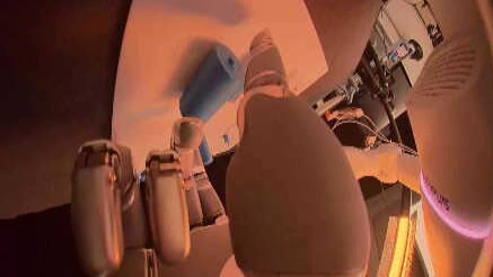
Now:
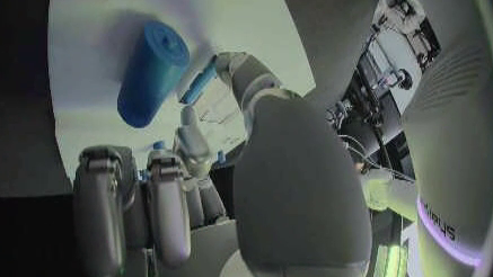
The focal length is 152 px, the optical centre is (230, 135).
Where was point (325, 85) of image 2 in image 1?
[336, 67]
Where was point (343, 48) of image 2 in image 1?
[352, 37]
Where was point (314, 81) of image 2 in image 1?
[326, 66]
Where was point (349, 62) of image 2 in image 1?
[357, 46]
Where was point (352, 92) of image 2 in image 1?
[362, 68]
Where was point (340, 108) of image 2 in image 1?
[351, 82]
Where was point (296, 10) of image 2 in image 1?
[315, 19]
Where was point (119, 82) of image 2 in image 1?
[180, 92]
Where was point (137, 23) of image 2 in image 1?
[202, 46]
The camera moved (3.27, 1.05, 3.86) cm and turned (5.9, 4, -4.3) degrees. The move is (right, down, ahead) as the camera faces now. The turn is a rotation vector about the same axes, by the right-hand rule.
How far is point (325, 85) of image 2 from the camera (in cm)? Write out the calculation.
In image 1: (336, 67)
Lens distortion: too large to triangulate
Depth ≈ 32.5 cm
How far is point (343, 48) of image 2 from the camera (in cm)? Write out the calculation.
In image 1: (352, 37)
Lens distortion: too large to triangulate
Depth ≈ 21.1 cm
